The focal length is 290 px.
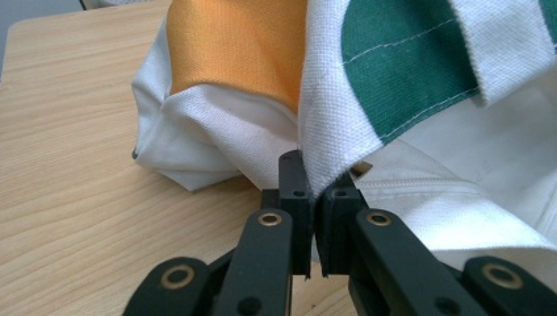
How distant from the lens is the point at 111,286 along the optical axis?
0.16 metres

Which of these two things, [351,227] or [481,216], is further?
[481,216]

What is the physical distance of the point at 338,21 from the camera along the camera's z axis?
0.08 metres

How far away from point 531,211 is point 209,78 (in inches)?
9.15

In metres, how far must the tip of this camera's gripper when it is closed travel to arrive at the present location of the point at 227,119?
0.05

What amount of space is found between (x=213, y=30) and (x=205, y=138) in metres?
0.05

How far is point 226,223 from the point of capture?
192 millimetres

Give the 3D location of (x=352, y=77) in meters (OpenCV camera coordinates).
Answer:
(0.021, -0.023, 0.080)

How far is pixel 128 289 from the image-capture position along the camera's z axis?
16.2 centimetres

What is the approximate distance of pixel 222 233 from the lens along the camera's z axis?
18.6 cm

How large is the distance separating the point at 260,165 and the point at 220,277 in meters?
0.07

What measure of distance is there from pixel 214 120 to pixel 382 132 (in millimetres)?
78

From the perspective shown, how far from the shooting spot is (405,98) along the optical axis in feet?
0.32

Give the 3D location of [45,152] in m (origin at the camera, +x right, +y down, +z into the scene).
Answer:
(-0.189, -0.005, 0.228)

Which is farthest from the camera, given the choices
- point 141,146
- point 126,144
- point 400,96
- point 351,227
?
point 126,144

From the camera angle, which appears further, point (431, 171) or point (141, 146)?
point (141, 146)

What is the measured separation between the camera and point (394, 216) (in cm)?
7.2

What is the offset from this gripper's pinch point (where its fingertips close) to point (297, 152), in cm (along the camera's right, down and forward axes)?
(-0.2, -1.0, 0.1)

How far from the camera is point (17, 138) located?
0.24 m

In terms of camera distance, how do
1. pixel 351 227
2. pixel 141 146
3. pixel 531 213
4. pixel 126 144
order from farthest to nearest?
pixel 126 144, pixel 531 213, pixel 141 146, pixel 351 227

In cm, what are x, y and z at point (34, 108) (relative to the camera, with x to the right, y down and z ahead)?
(-22.7, -4.6, 26.2)

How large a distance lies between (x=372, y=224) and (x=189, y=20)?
0.378 feet

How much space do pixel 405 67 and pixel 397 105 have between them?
0.02 meters

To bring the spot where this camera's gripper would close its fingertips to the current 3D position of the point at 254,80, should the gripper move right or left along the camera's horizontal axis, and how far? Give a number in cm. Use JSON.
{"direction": "left", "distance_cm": 2.1}

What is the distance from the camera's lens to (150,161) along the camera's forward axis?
0.17m

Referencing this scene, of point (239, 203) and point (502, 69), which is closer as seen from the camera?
point (502, 69)

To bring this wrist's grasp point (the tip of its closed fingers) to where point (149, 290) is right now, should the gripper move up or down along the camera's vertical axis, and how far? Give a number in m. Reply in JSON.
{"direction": "down", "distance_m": 0.018}
